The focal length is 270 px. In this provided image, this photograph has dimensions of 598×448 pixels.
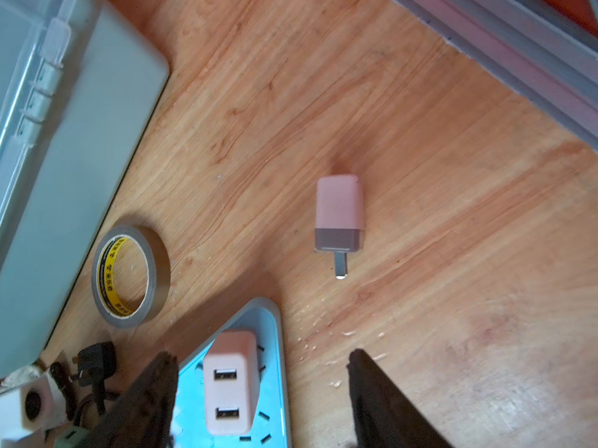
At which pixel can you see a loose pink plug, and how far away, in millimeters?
(339, 212), 168 millimeters

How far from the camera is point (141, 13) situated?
281mm

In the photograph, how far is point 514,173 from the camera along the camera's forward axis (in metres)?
0.178

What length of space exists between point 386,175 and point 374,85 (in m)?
0.064

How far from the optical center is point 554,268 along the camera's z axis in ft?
0.563

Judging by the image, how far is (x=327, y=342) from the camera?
20.6cm

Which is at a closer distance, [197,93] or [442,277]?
[442,277]

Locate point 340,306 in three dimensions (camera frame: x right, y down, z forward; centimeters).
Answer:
(2.8, 5.7, 20.5)

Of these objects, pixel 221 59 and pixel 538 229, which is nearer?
pixel 538 229

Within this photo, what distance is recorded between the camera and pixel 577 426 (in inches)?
6.59

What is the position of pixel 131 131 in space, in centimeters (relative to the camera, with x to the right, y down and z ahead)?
(-17.5, -9.0, 25.1)

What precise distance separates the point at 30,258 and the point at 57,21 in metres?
0.200

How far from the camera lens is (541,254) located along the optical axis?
0.569ft

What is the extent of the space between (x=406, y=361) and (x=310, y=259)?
88 millimetres

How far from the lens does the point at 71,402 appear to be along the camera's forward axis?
0.941 ft

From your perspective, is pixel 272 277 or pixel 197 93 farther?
pixel 197 93

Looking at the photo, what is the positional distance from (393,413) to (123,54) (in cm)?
28.1

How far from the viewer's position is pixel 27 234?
20.7 centimetres
